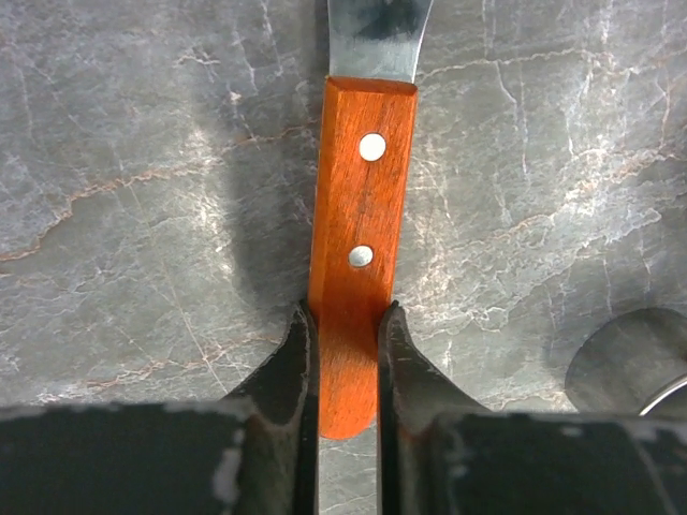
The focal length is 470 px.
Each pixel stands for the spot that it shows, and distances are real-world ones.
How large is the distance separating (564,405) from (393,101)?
15.0 centimetres

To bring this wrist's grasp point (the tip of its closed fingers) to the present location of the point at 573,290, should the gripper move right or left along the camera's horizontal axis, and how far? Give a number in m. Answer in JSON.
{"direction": "right", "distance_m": 0.078}

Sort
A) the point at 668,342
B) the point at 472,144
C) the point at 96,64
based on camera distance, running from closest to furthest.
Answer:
the point at 96,64
the point at 472,144
the point at 668,342

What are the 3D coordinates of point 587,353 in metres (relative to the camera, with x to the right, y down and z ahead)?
(0.093, 0.037, 0.172)

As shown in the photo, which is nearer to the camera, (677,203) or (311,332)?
(311,332)

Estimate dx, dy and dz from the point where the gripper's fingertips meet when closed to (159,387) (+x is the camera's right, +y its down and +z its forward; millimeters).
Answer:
(-65, 25, 8)

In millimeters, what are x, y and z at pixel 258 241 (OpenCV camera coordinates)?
(-25, -5, 137)

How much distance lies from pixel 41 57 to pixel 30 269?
58 millimetres

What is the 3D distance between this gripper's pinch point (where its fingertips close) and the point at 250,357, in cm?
3.8

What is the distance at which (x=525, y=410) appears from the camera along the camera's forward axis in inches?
7.33

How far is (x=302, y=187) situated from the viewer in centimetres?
13.1

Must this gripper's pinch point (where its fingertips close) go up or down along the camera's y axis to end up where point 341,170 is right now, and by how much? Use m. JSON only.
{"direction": "up", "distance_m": 0.040}

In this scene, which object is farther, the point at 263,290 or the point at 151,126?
the point at 263,290

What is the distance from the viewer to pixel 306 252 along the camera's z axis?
14.0 centimetres

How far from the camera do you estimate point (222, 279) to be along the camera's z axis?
141 millimetres

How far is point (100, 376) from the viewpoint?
0.152 meters

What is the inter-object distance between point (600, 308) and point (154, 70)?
0.162 meters

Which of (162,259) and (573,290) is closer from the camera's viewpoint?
(162,259)

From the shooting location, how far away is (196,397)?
16.1cm

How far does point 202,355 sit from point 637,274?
0.153m

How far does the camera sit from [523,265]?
0.153 metres

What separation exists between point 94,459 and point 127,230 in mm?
109

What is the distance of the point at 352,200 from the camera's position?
0.115 meters

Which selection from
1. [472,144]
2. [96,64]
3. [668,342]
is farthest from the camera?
[668,342]

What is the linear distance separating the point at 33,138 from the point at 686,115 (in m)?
0.181

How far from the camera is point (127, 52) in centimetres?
11.0

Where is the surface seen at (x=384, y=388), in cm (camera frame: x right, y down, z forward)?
(0.8, 2.4, 8.4)
